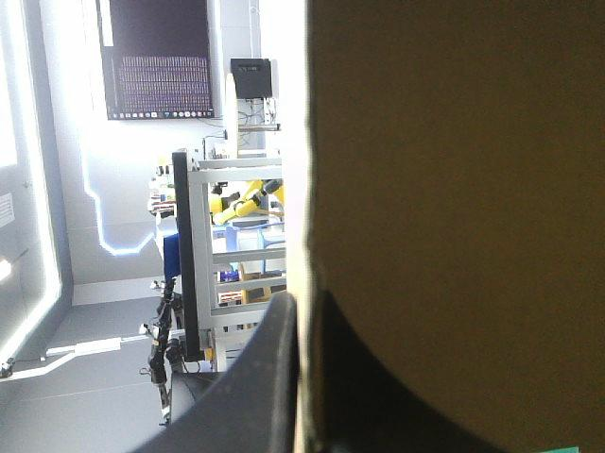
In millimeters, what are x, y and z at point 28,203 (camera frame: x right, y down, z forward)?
(-2585, 1, 4524)

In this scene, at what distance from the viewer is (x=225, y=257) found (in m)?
2.733

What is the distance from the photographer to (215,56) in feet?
16.732

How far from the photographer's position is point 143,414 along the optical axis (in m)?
3.635

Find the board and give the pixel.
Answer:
(454, 189)

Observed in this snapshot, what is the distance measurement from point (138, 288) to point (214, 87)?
2.384 m

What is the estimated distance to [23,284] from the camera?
4.380 m

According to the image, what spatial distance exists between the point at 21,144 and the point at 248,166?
3.422 meters

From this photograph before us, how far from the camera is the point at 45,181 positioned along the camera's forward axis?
468.5 centimetres

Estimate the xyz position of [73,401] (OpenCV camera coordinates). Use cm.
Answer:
(-178.9, 157.9, 375.0)

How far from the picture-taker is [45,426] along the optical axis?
3.528 m

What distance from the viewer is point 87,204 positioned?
5038 mm

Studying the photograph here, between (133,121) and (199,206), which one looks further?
(133,121)

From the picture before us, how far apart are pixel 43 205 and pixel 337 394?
5.245 meters

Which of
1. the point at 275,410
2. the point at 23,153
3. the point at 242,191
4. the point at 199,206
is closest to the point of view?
the point at 275,410

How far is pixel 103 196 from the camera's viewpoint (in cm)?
506.3

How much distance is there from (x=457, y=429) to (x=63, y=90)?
17.798 ft

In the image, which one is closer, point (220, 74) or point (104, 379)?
point (104, 379)
